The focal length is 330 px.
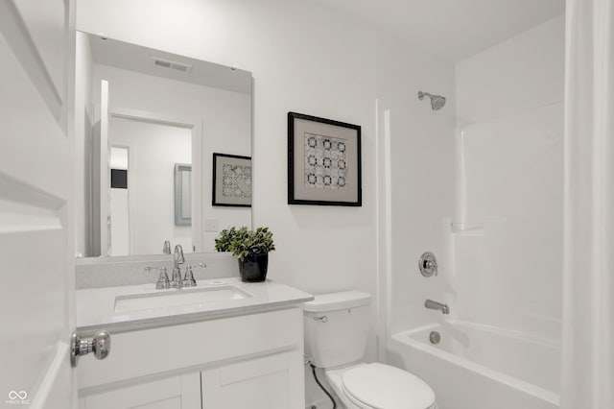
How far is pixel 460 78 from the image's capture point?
2.68 metres

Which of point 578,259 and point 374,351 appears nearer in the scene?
point 578,259

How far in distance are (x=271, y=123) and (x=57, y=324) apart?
1.47 metres

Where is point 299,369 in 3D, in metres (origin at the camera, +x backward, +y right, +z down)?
(-1.25, -0.03, 0.63)

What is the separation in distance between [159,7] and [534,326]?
2.86 metres

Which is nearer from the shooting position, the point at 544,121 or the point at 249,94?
the point at 249,94

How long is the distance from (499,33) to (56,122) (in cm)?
272

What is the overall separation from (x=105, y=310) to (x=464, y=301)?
241 centimetres

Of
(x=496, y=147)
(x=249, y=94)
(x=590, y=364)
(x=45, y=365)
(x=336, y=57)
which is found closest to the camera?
(x=45, y=365)

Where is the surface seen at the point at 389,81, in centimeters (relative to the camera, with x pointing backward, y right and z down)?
(-230, 58, -87)

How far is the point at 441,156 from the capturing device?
2590mm

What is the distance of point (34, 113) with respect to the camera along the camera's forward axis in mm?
362

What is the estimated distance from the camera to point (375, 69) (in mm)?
2227

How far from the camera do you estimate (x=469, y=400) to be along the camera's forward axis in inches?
64.4

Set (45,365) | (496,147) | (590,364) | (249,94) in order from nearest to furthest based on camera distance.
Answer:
(45,365) → (590,364) → (249,94) → (496,147)

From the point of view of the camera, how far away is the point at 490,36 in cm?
234

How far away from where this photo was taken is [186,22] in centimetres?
159

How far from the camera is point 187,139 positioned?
160 cm

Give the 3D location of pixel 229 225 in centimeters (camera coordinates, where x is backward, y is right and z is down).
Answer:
(-167, -40, 11)

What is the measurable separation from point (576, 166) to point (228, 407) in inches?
55.4

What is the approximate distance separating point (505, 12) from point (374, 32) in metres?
0.80

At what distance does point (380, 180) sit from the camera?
7.31 ft

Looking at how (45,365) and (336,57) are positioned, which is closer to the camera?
(45,365)
